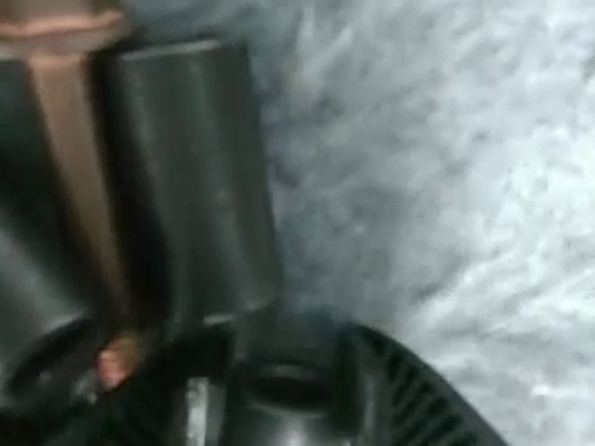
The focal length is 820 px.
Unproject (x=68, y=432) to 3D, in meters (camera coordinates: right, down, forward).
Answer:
(-0.028, 0.026, 0.102)

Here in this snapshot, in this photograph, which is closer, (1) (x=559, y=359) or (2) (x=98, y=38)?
(2) (x=98, y=38)

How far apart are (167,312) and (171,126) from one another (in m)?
0.027

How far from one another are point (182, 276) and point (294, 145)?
25mm

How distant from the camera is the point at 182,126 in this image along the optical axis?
10.6 cm

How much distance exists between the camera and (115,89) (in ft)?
0.349

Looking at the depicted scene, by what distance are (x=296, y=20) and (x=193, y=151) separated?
2.4 cm

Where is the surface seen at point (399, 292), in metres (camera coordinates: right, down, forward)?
(0.016, 0.011, 0.124)

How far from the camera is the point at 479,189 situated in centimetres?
11.9

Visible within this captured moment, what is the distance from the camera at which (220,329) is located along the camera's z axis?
0.410 ft

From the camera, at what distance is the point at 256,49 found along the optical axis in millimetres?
114

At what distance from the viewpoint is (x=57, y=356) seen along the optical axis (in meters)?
0.107

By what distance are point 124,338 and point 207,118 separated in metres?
0.034

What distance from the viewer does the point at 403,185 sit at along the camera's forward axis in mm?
119

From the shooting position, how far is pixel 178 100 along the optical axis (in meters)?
0.105

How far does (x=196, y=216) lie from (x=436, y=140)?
0.036 metres

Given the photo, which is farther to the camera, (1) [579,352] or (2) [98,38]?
(1) [579,352]

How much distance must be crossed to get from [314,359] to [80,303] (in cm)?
3.9

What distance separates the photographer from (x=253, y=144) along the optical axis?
109 mm

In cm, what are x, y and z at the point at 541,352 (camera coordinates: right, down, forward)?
(3.8, 2.0, 12.7)
